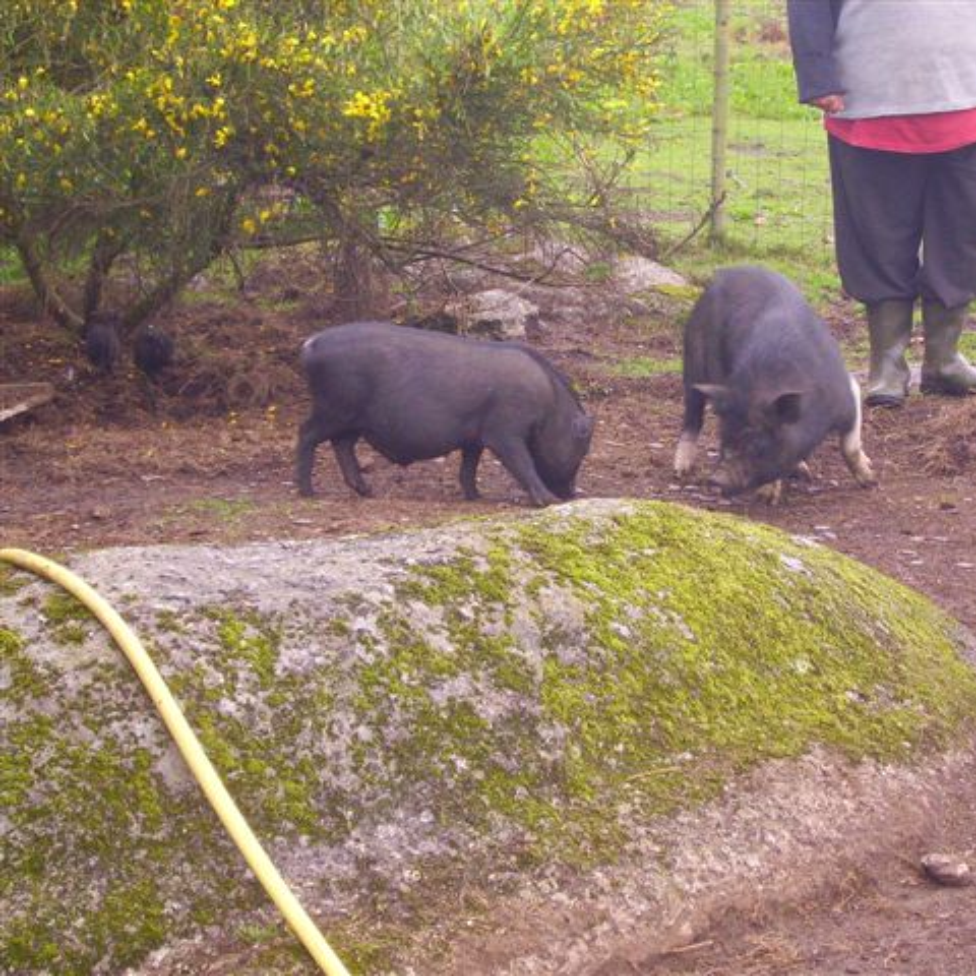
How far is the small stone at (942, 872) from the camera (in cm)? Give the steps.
Edges: (919, 866), (972, 874)
Physical size ≈ 10.9 cm
Size in pixels = √((972 − 919)² + (874 − 866)²) = 54 px
Focal length ≈ 1750 px
Distance from the camera = focal length × physical size ÷ size in pixels = 1750 × 10.9 ÷ 54 = 353.2 cm
